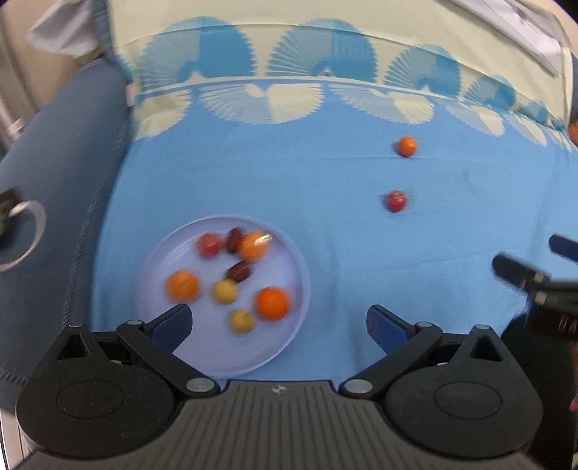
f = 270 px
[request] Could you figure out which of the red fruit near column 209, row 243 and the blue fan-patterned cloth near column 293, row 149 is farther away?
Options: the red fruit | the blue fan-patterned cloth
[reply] the blue fan-patterned cloth
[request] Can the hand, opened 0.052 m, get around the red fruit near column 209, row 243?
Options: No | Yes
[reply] Yes
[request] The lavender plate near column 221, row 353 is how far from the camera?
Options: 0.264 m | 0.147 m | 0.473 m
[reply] 0.264 m
